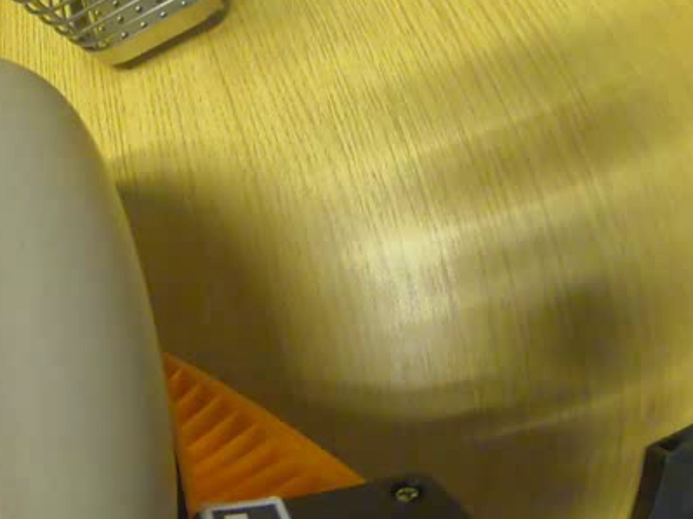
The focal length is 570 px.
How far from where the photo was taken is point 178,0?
19.9cm

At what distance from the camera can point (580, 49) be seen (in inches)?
6.95

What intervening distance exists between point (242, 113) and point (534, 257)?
0.411 feet

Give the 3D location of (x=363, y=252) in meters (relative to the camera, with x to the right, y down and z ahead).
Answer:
(0.006, -0.002, 0.191)

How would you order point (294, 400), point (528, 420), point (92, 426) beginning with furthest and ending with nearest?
1. point (294, 400)
2. point (528, 420)
3. point (92, 426)

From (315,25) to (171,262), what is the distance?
0.120 meters

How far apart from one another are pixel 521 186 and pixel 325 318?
7.9 centimetres

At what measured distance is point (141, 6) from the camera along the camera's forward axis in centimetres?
20.0

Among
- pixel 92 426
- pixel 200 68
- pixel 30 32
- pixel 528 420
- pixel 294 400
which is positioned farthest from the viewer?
pixel 30 32

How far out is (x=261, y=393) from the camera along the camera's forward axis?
0.192 meters

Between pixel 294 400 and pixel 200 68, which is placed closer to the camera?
pixel 294 400

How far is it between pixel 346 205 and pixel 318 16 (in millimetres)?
88

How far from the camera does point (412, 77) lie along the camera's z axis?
0.194 meters

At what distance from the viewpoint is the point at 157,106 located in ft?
0.728

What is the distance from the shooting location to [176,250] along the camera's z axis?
209 millimetres

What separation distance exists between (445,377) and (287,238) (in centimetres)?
7.8

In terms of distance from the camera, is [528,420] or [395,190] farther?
[395,190]

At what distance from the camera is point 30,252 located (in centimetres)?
7.8

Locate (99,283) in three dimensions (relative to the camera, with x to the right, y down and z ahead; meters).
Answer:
(-0.039, 0.005, 0.085)

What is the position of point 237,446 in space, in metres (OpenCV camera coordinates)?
(-0.017, 0.042, 0.104)

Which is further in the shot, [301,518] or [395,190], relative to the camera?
[395,190]

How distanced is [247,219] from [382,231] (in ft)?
0.166

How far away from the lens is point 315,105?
0.664 ft
